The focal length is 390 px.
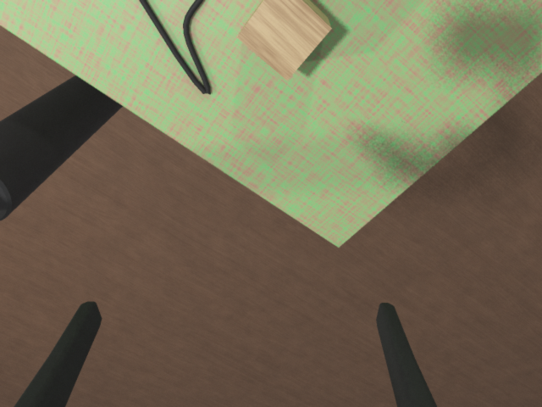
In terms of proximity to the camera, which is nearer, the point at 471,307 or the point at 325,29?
the point at 325,29

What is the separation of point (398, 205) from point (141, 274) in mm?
935

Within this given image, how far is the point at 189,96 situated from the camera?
38.5cm

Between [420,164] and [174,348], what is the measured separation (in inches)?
60.55

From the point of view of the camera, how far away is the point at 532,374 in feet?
5.37

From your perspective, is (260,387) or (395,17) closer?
(395,17)

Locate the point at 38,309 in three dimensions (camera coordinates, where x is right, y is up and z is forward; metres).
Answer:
(-0.943, -0.428, 1.583)

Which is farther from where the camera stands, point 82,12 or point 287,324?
point 287,324

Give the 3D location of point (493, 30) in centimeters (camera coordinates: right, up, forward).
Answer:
(19.2, 14.9, 33.7)

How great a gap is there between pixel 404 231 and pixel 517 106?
0.47 m

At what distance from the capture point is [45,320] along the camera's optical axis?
63.92 inches

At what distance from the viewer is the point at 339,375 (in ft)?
5.64

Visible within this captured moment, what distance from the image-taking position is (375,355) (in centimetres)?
162.6

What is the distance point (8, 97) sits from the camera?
108.1 centimetres

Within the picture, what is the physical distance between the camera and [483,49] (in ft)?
1.14

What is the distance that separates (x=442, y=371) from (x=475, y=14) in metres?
1.69

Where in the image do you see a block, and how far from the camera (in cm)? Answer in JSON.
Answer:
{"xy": [284, 33], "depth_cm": 30.0}

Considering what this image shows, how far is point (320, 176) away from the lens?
0.43 meters
